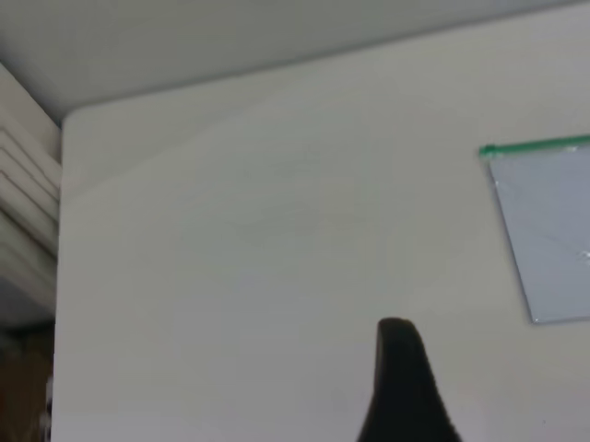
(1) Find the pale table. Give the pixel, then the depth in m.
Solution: (259, 258), 0.69 metres
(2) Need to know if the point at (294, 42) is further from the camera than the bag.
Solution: Yes.
